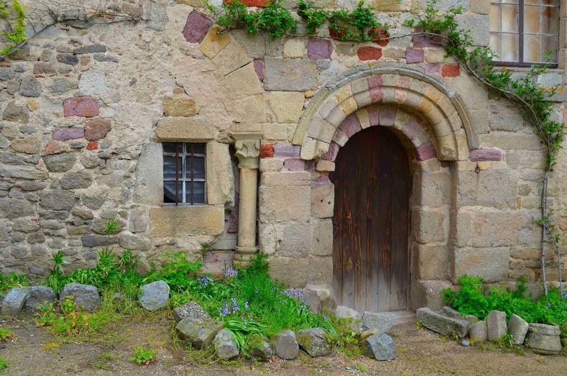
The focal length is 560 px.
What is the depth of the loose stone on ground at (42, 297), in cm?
505.5
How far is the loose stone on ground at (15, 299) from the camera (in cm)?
494.5
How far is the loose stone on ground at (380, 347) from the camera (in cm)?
504.7
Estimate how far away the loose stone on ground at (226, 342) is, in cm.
448.4
